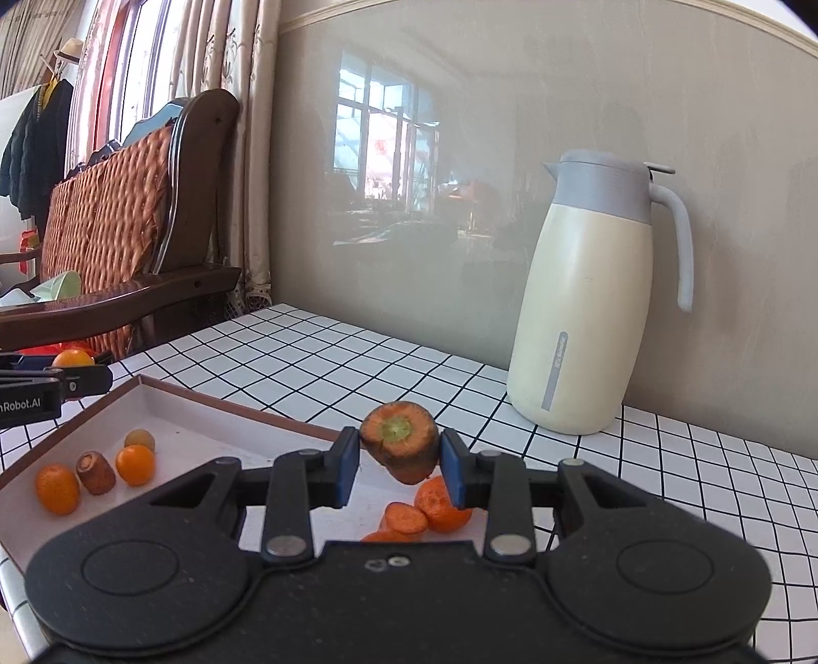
The carrot stub is roughly 3cm across.
The z-distance from the camera to the carrot slices is 22cm.
Of the tray and the carrot stub, the lower depth value goes to the carrot stub.
